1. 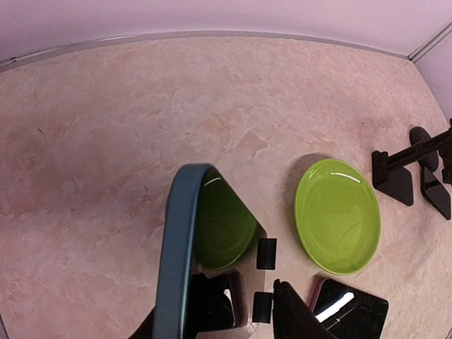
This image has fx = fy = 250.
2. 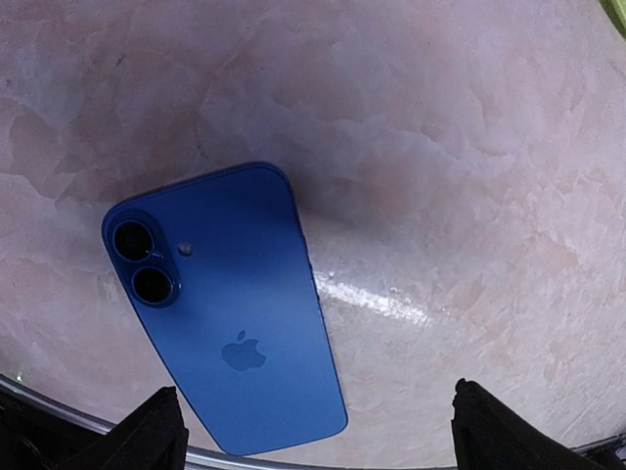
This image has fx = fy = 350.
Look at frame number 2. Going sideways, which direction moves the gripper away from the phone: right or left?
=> right
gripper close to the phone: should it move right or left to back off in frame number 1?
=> left
